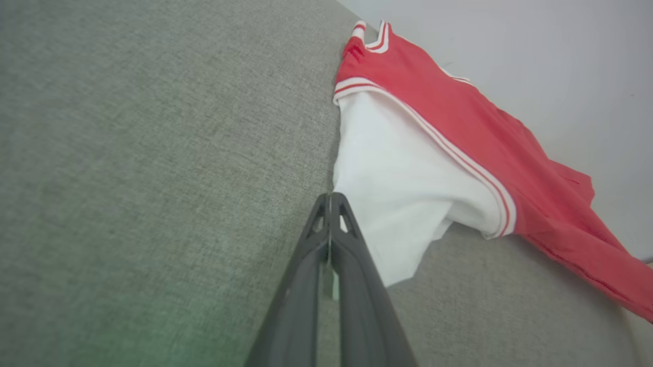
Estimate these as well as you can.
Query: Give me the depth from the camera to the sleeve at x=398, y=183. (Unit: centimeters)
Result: The camera is 13.9cm from the sleeve at x=398, y=183.
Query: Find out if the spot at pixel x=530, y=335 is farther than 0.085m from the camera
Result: Yes.
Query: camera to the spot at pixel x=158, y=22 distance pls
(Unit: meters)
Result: Somewhere near 0.121m.
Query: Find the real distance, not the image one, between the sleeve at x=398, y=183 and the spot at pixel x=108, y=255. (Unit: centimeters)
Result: I'd say 12.9cm.
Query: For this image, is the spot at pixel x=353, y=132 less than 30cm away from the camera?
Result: Yes.
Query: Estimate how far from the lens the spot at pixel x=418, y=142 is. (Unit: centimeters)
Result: Roughly 15.8cm from the viewpoint.
